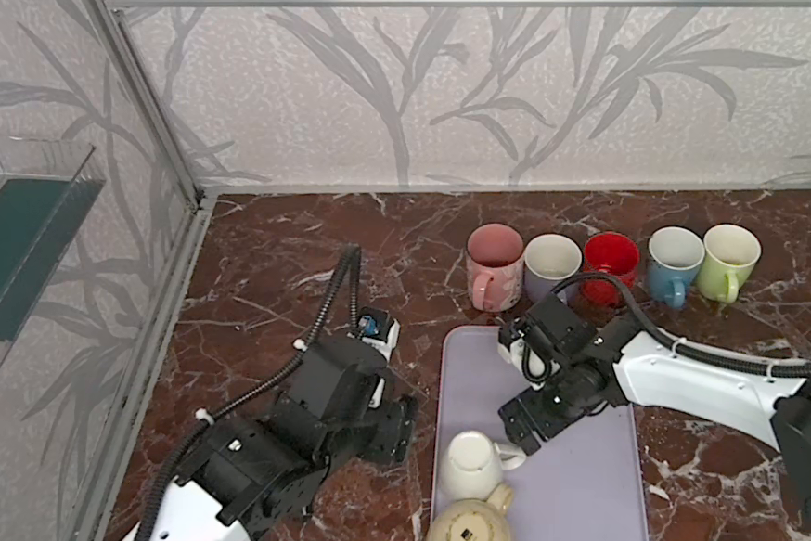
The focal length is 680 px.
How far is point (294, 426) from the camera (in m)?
0.554
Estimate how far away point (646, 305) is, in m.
1.082
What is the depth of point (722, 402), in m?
0.571
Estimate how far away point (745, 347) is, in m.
1.035
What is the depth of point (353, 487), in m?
0.894
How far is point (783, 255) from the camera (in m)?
1.155
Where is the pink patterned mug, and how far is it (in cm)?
(495, 250), 105.6 cm
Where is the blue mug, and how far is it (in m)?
(675, 254), 1.046 m
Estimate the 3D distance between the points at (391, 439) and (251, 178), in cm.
75.8
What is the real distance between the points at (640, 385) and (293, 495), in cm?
32.4
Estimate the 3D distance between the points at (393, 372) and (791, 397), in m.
0.616
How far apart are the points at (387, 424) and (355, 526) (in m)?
0.272
